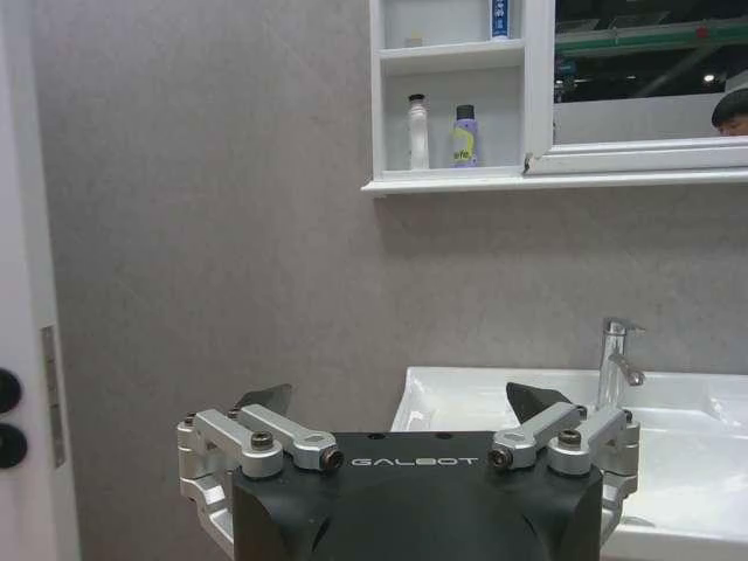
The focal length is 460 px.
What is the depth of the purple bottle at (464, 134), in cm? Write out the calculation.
Physical size ≈ 10.7 cm
Edges: (464, 105), (466, 166)
Size in pixels = √((466 - 464)² + (166 - 105)²) = 61 px
Distance from the camera = focal length × physical size / size in pixels = 460 × 10.7 / 61 = 80.7 cm
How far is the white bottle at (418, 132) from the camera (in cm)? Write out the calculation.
Physical size ≈ 13.5 cm
Edges: (417, 94), (420, 168)
Size in pixels = √((420 - 417)² + (168 - 94)²) = 74 px
Distance from the camera = focal length × physical size / size in pixels = 460 × 13.5 / 74 = 83.9 cm
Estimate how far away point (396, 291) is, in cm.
94.5
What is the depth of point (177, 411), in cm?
98.8
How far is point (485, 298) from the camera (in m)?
0.920
